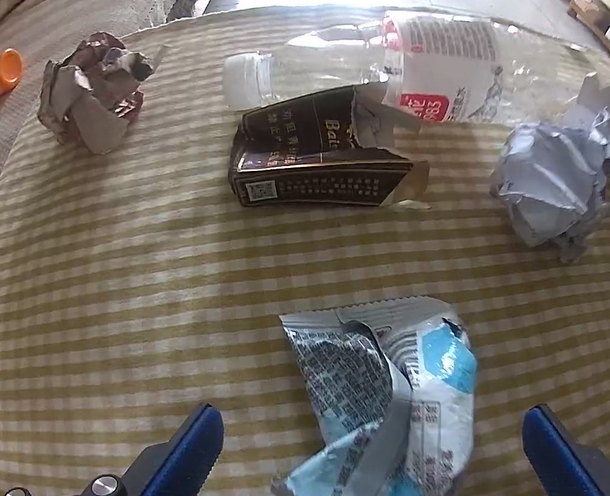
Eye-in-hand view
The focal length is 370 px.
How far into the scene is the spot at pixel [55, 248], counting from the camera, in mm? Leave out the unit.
167
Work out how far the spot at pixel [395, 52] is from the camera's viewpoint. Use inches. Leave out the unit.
6.0
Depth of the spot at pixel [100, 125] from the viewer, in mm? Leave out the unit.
169
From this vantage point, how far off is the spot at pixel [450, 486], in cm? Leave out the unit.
8.0
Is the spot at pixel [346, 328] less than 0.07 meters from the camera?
No.
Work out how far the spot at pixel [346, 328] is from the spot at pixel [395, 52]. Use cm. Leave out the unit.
12.4
